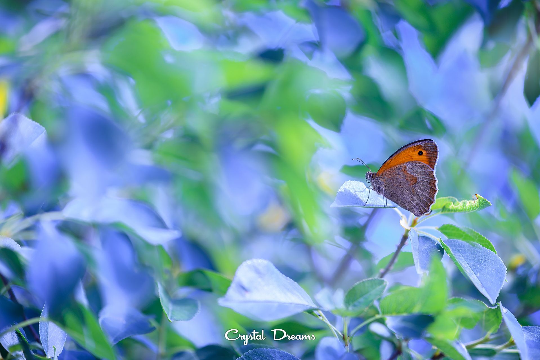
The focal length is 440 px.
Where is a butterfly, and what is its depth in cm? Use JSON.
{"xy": [408, 176], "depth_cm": 14.7}
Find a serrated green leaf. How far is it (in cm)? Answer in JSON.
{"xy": [419, 295], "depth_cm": 12.2}
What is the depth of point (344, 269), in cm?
20.3
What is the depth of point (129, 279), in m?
0.15
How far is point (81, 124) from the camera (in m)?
0.15
